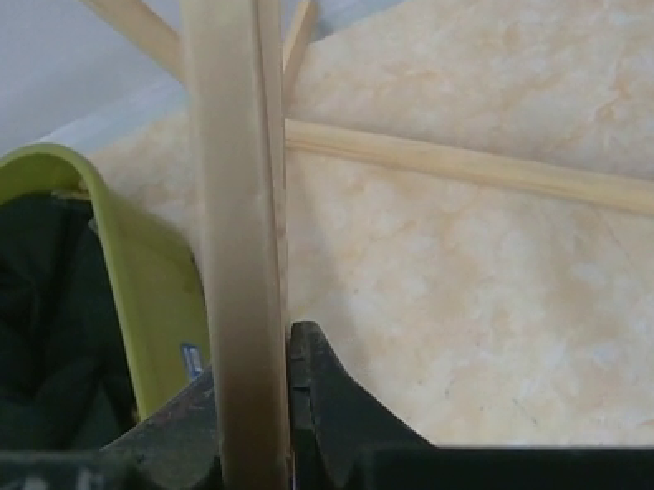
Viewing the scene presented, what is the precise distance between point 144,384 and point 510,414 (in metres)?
0.261

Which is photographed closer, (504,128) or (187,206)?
(504,128)

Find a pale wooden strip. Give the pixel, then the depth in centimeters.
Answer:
[224,141], 6.8 centimeters

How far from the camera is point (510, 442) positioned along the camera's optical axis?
472 mm

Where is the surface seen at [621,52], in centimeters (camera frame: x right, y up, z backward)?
(23.0, 15.1, -51.3)

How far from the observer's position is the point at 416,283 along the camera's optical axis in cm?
52.6

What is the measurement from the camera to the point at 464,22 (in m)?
0.569

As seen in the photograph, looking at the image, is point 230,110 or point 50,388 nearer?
point 230,110

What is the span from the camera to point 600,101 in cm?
50.9

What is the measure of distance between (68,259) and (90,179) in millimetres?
87

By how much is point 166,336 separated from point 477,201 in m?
0.264

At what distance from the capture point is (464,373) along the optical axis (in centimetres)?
49.5

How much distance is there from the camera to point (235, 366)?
0.246 ft

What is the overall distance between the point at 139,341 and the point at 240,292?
36.7cm

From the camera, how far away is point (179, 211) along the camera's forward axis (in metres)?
0.622

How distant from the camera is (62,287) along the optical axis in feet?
1.629

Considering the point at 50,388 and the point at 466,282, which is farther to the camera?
the point at 466,282

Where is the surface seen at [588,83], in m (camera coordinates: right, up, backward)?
(0.205, 0.127, -0.517)
